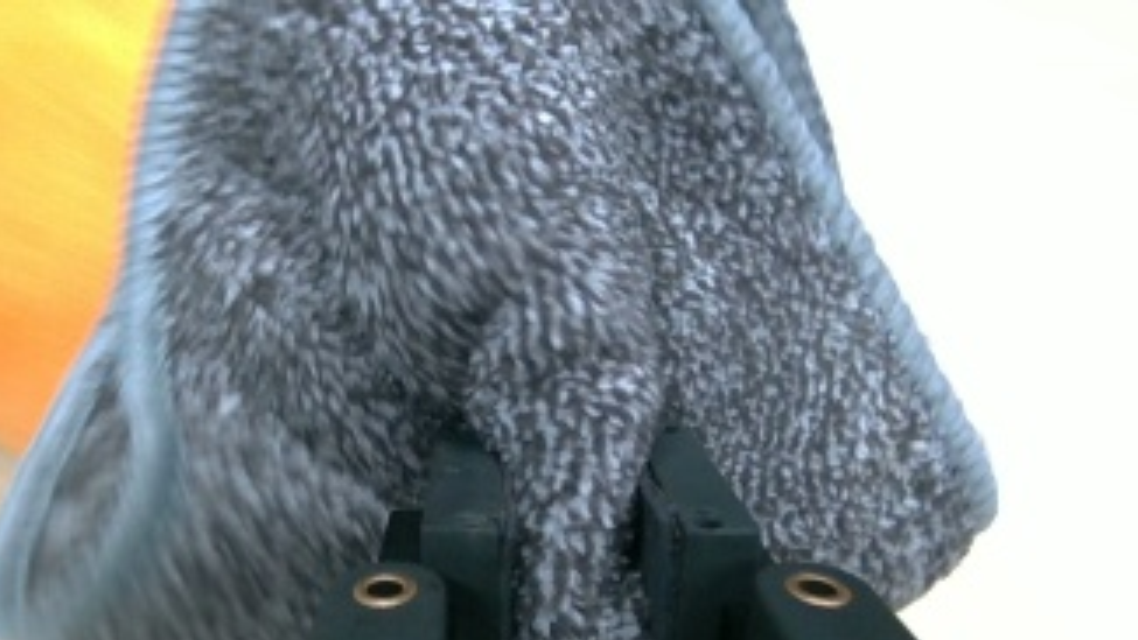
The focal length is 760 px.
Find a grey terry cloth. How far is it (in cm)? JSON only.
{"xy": [491, 218], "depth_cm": 8.7}
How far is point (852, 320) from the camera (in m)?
0.104
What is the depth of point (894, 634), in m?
0.064
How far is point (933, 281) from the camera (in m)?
0.226
